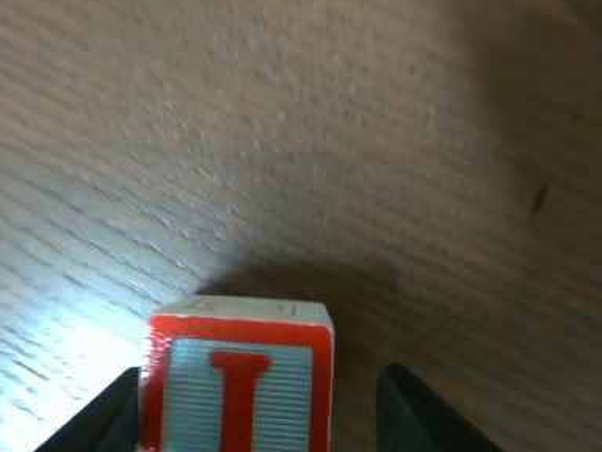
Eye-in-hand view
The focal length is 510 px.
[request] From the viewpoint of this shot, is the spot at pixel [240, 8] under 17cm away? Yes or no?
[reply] Yes
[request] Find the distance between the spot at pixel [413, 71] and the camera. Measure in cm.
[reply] 11.1cm
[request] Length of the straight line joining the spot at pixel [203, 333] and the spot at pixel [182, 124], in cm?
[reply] 5.1cm
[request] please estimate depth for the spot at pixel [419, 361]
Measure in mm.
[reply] 108mm
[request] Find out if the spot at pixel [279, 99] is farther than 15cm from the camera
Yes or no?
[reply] No
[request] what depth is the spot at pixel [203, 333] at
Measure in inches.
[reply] 3.1in
